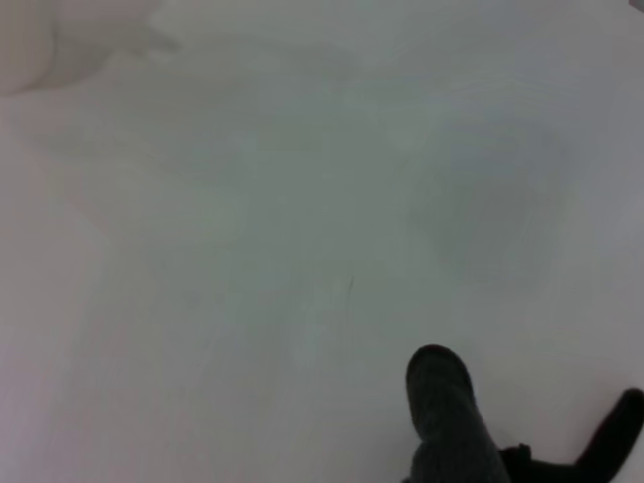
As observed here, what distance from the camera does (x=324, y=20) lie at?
1.133 ft

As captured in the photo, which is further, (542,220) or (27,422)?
(542,220)

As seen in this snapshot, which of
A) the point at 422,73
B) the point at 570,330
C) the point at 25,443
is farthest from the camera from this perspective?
the point at 422,73

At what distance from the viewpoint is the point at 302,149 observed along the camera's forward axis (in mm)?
296

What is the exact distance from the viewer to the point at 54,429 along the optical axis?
221mm

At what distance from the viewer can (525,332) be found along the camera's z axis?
25.3cm

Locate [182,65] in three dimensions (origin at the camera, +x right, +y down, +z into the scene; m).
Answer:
(-0.076, -0.092, 0.319)

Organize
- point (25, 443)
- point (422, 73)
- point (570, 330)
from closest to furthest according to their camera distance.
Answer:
point (25, 443)
point (570, 330)
point (422, 73)

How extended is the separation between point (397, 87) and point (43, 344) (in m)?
0.21

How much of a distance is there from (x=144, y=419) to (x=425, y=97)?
0.21m

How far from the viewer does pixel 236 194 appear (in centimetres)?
27.9

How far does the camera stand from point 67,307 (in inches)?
9.63

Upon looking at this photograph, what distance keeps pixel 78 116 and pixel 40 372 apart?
0.422 ft

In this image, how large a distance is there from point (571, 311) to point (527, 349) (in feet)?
0.09

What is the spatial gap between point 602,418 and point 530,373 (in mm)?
30

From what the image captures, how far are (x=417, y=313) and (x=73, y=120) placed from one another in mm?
186

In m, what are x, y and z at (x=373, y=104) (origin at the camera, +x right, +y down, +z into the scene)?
(0.023, -0.072, 0.315)

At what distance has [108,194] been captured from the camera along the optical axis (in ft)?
0.90

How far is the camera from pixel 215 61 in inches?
12.69

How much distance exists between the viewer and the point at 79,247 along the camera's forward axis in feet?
0.85

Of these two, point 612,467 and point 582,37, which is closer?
point 612,467

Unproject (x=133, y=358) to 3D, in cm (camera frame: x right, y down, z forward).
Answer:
(-7.5, 4.4, 23.6)

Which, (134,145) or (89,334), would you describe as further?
(134,145)
